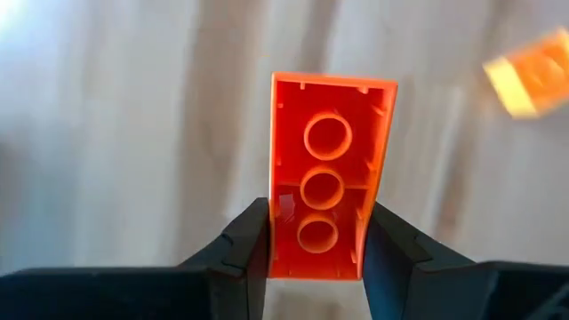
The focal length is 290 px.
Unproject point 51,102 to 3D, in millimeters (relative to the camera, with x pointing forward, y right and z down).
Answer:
(199, -164, -42)

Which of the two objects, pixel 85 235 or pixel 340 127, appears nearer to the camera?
pixel 340 127

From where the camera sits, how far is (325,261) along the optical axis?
3.73 inches

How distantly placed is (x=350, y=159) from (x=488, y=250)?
16.1 cm

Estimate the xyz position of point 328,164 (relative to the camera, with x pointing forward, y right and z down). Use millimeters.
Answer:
(85, 12, 1)

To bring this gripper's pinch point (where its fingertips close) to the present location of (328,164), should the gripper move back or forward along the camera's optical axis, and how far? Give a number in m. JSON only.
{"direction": "back", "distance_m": 0.025}

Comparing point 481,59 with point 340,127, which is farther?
point 481,59

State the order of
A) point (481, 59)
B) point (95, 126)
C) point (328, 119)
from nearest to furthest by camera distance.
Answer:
1. point (328, 119)
2. point (481, 59)
3. point (95, 126)

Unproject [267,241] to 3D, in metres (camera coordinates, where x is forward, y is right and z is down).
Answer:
(0.089, -0.006, 0.024)

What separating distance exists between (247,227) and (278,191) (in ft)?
0.050

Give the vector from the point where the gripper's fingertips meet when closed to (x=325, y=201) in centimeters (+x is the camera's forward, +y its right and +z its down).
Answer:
(-2.2, 0.2, -0.7)

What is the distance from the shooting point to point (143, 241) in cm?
20.2

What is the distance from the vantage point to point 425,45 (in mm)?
177

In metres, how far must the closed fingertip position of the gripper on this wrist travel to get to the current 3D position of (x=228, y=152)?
0.100

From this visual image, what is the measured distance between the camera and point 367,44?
0.180m

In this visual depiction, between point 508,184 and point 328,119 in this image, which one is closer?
point 328,119

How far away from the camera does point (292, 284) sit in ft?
0.645

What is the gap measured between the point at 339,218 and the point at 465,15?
0.163 metres

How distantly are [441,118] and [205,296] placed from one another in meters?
0.185

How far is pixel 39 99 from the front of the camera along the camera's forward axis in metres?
0.199

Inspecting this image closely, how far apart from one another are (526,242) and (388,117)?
17.7 centimetres

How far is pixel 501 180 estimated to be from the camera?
0.592 feet

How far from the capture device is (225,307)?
0.151 ft

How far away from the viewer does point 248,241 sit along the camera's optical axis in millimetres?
71

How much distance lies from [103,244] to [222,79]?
0.145 meters

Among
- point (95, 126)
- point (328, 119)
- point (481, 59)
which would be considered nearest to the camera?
point (328, 119)

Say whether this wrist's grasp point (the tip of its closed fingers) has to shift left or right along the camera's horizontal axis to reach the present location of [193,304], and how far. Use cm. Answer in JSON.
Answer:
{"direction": "left", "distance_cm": 2.2}
